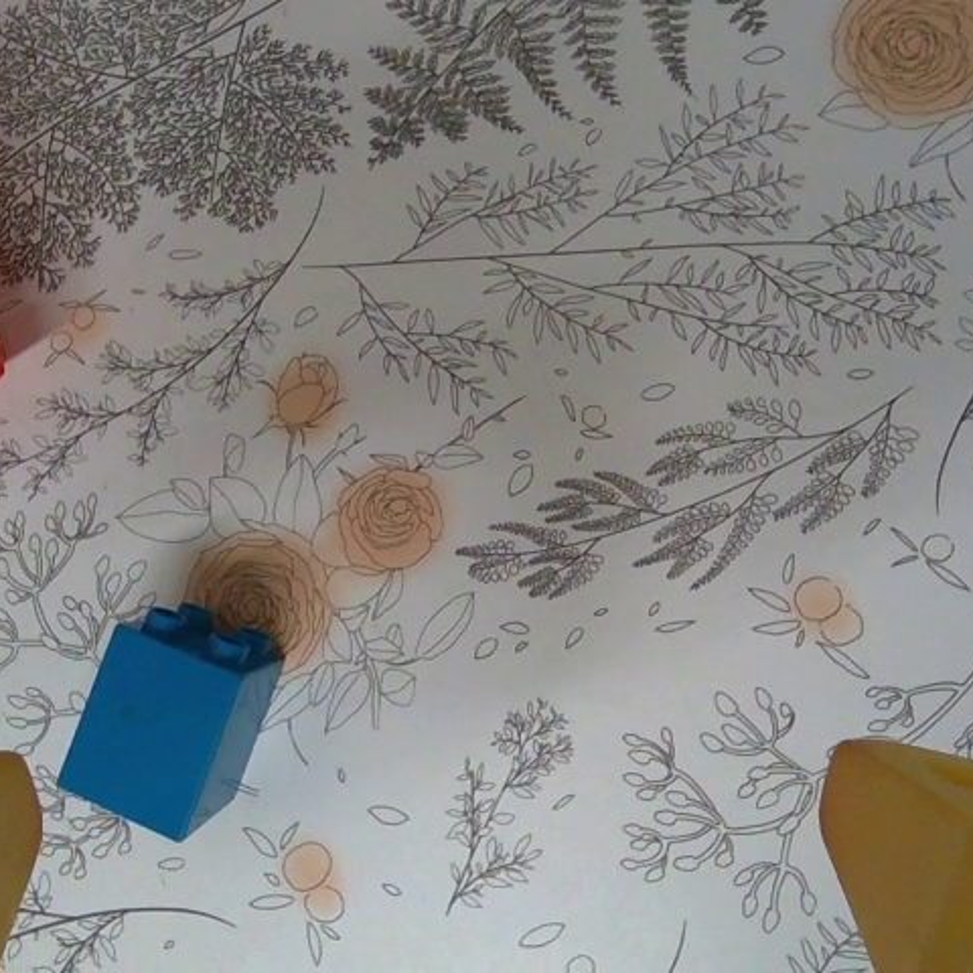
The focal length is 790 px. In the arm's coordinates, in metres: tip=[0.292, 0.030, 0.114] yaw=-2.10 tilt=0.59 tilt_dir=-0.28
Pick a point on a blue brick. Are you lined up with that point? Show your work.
Blue brick: pixel (179, 700)
Going straight down, the gripper lands at: (494, 683)
Gap right in the image ≈ -0.066 m
Gap up in the image ≈ 0.001 m
Image right, in the arm's axes = (cos(yaw), sin(yaw)) = (cos(-2.10), sin(-2.10)) = (-0.505, -0.863)
Image up, in the arm's axes = (-sin(yaw), cos(yaw)) = (0.863, -0.505)
Move = gap right * image right + gap up * image up = -0.066 * (-0.505, -0.863) + 0.001 * (0.863, -0.505) = (0.034, 0.056) m
Goal = tip + move = (0.292, 0.030) + (0.034, 0.056) = (0.326, 0.086) m
Distance to move = sqrt(0.034^2 + 0.056^2) = 0.066 m
Lined up (within 0.02 m)? 0.066 >= 0.02, so no
